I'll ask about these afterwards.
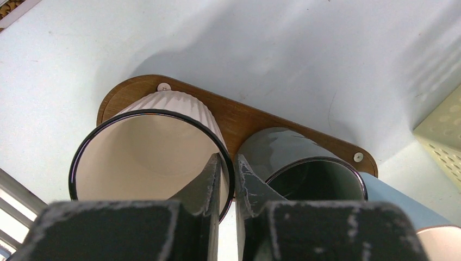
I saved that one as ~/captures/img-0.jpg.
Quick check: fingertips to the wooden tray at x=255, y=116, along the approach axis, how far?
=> 75 millimeters
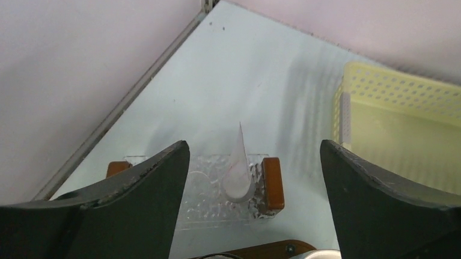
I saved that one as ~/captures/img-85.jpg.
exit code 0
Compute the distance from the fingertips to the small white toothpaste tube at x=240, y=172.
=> 82 millimeters
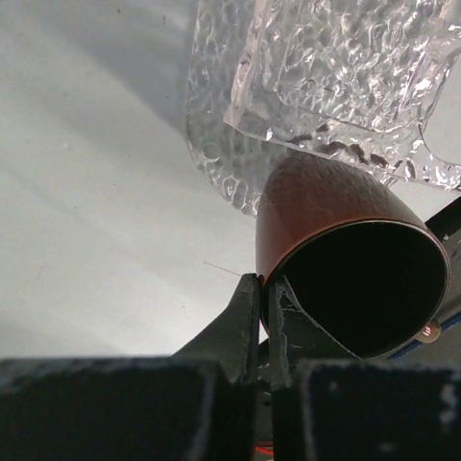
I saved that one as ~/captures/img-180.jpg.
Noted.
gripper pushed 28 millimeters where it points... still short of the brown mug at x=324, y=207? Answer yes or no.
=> no
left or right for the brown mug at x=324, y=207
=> right
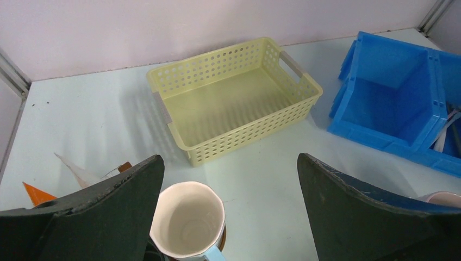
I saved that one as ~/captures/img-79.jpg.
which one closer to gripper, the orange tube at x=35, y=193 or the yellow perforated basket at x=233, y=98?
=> the orange tube
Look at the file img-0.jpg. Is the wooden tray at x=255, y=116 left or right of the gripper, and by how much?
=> right by 25 millimeters
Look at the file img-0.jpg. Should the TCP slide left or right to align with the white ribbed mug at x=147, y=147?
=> left
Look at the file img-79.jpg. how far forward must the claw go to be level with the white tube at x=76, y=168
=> 60 millimeters
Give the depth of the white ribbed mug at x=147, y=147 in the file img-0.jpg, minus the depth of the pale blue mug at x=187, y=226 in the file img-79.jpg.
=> -133 millimeters
